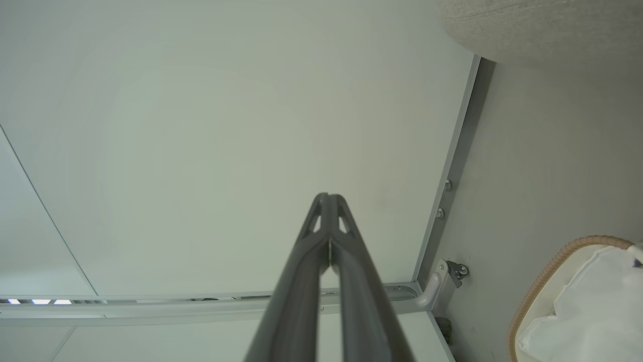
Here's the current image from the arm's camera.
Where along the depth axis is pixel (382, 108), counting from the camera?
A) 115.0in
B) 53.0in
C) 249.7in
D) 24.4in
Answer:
D
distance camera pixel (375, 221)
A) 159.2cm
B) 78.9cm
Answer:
B
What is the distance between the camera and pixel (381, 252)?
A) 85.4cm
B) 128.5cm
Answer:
A
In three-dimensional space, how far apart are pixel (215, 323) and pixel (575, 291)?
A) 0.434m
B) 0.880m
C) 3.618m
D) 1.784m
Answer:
B
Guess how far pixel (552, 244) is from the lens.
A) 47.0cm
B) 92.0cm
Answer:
A
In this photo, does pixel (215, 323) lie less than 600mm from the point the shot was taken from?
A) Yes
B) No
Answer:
B
